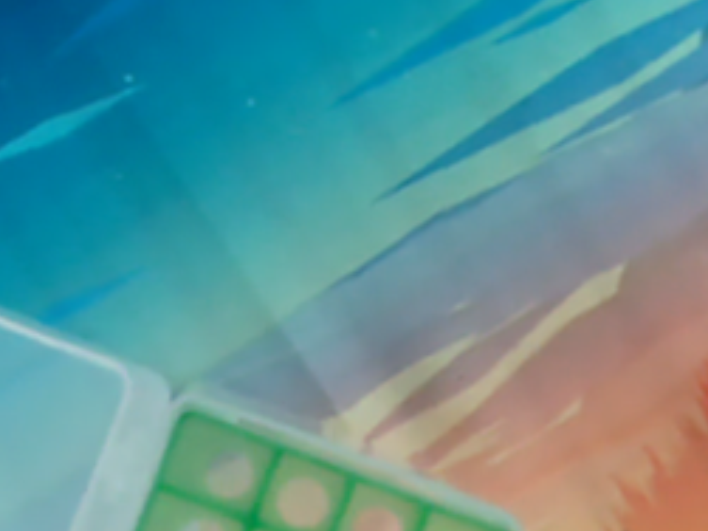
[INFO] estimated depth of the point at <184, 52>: 421 mm
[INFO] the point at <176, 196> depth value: 420 mm
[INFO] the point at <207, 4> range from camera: 422 mm
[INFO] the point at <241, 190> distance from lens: 423 mm
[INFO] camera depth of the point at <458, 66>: 432 mm
